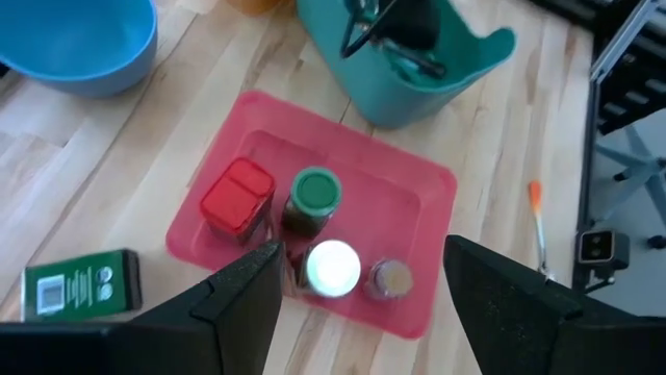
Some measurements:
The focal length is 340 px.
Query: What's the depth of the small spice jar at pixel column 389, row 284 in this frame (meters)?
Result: 0.329 m.
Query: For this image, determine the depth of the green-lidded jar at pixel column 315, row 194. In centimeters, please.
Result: 28.7 cm.
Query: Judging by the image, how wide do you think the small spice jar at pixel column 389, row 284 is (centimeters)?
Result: 4.5 cm.
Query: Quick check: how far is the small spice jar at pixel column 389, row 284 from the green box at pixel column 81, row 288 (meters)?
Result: 0.280 m.
